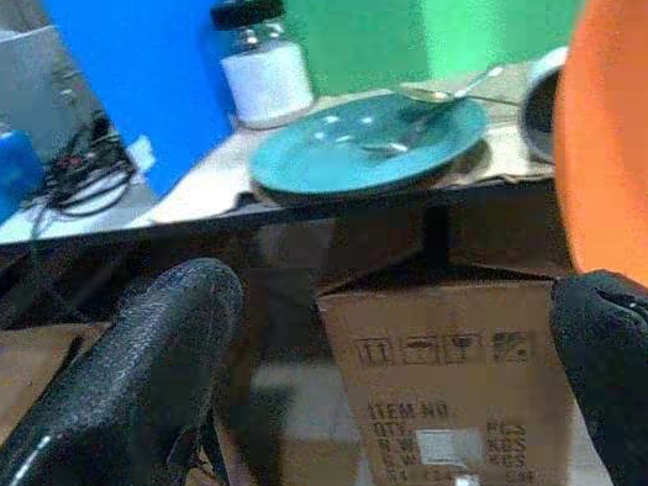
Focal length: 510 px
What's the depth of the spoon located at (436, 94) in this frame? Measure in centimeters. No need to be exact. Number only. 49
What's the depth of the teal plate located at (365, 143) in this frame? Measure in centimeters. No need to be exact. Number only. 53
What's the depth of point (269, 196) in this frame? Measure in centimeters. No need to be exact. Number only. 47
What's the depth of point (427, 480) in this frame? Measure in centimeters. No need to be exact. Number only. 84
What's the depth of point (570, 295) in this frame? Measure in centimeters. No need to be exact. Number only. 9
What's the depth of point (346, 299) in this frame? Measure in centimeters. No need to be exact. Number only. 64
